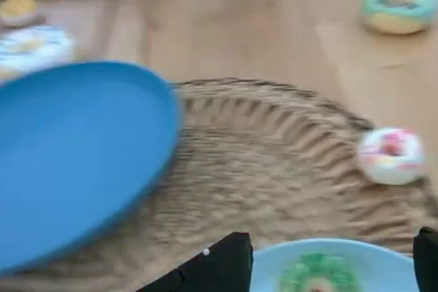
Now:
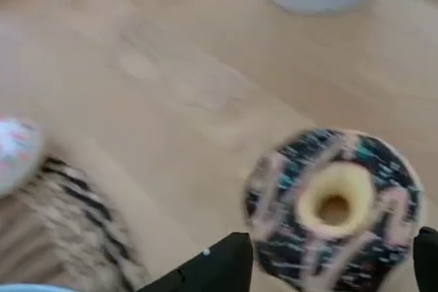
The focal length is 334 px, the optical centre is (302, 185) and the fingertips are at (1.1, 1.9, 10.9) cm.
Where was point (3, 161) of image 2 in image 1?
[407, 162]
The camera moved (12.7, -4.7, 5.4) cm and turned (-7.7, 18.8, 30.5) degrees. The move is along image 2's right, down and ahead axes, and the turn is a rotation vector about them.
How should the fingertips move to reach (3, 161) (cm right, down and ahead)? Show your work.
In image 1: (407, 162)
Lens distortion: small
Corrected for the turn = (407, 162) rotated by (7.7, -18.8, -30.5) degrees = (263, 98)
Disparity in x = 263 - 3 = 260 px
Pixels from centre = 263 - 302 = -39 px
Depth = (focal length * move right - pixels from centre * move ahead) / disparity = (334 * 12.7 - (-39) * 5.4) / 260 = (4241.8 - (-210.6)) / 260 = 4452.4 / 260 = 17.1 cm
Right of the camera ≈ -15.5 cm
Down from the camera ≈ -1.2 cm
Offset = (right, down, depth) - fingertips = (-15.5, -1.2, 17.1) - (1.1, 1.9, 10.9) = (-16.6, -3.1, 6.2) cm
Between the fingers? no
